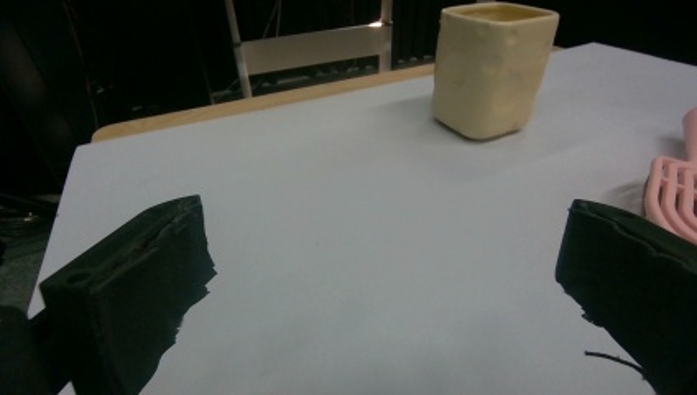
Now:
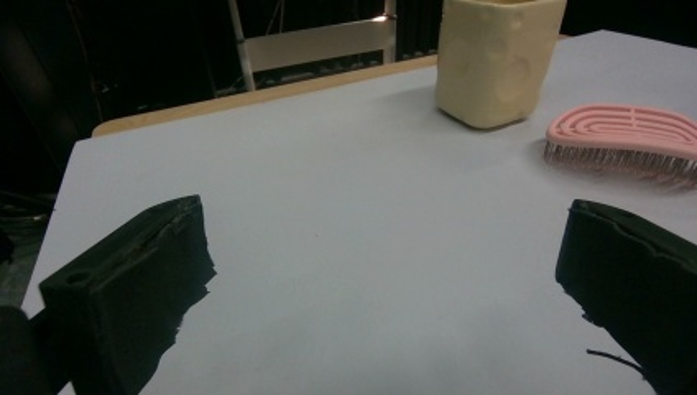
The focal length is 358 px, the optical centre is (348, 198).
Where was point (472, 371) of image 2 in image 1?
[468, 376]
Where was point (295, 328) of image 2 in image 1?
[298, 334]
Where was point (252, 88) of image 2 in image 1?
[248, 91]
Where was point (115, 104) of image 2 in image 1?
[110, 105]
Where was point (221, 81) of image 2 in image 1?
[217, 85]
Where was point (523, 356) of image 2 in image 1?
[516, 362]
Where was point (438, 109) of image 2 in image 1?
[434, 119]
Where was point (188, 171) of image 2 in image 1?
[190, 178]
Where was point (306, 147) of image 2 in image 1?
[306, 155]
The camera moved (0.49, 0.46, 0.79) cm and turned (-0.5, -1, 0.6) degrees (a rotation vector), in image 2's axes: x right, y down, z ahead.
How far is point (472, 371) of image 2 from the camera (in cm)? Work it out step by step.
In image 1: (468, 376)
Lens distortion: small
Corrected for the turn = (468, 376) rotated by (0.5, 1, -0.6) degrees = (476, 372)
Parallax in x = 476 − 472 = 4 px, too small to triangulate
Estimated depth ≈ 16.6 cm
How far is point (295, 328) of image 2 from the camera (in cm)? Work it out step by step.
In image 1: (298, 334)
Lens distortion: small
Corrected for the turn = (298, 334) rotated by (0.5, 1, -0.6) degrees = (306, 331)
Parallax in x = 306 − 295 = 11 px
Pixels from centre = 306 − 348 = -42 px
Depth = (focal length × move right − pixels from centre × move ahead) ÷ parallax = (358 × 0.49 − (-42) × 0.79) ÷ 11 = (175.42 − (-33.18)) ÷ 11 = 208.6 ÷ 11 = 19.0 cm
